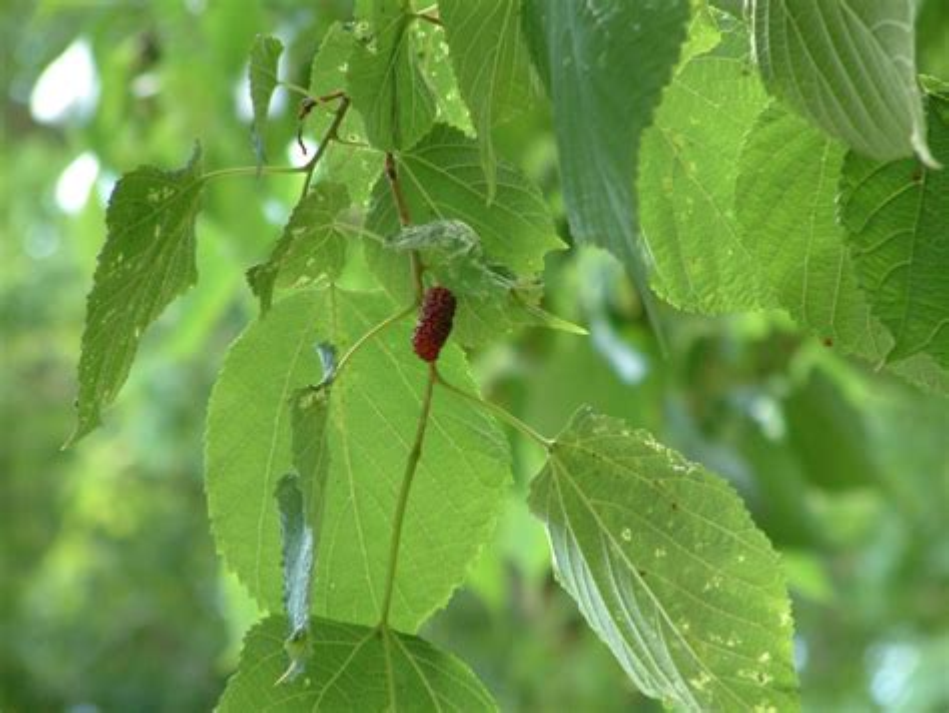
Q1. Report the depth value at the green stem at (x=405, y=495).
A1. Roughly 92.7 cm from the viewpoint.

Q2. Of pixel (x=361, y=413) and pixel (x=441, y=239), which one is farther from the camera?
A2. Pixel (x=361, y=413) lies farther out.

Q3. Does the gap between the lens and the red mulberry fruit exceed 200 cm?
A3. nope

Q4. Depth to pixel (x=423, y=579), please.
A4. Roughly 97.0 cm from the viewpoint.

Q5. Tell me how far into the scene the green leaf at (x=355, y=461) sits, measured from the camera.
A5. Close to 96.8 cm.

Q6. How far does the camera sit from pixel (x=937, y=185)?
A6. Roughly 88.0 cm.

